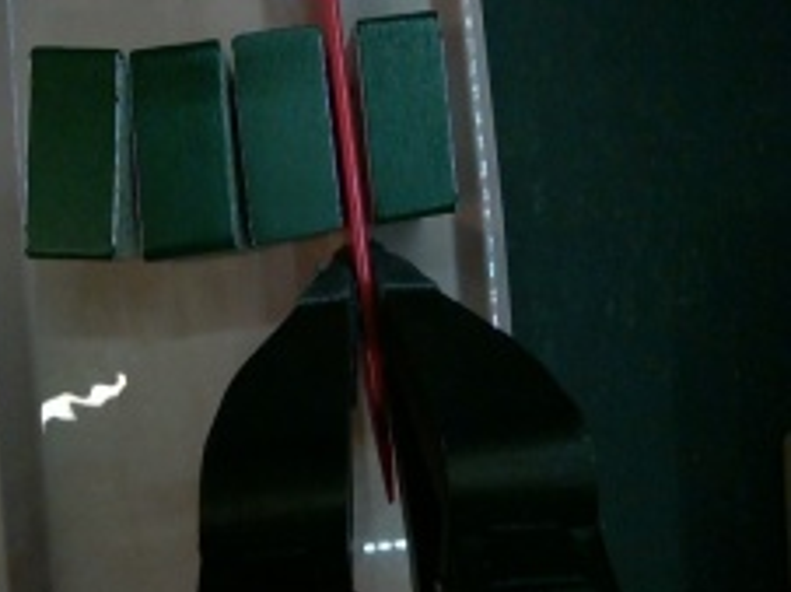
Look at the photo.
From the point of view of a person staring straight into this camera, is the green-wrapped sushi roll toward their right or left? -> Right
To move the green-wrapped sushi roll off the picture by the shortest route, should it be slid right or left? -> Left
